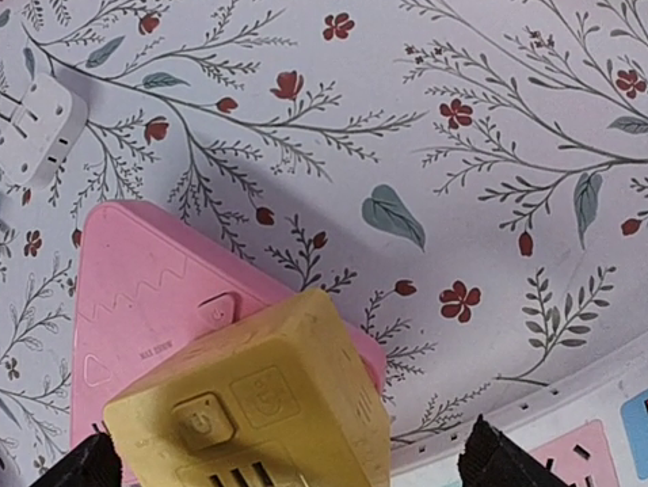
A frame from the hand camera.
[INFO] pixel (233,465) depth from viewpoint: 10.3 centimeters
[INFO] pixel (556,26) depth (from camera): 18.8 centimeters
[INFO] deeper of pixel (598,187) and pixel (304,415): pixel (598,187)
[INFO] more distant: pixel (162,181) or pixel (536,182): pixel (162,181)
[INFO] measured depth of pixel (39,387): 22.3 centimeters
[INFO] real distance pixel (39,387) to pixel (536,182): 27.9 centimeters
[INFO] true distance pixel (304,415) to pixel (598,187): 15.7 centimeters
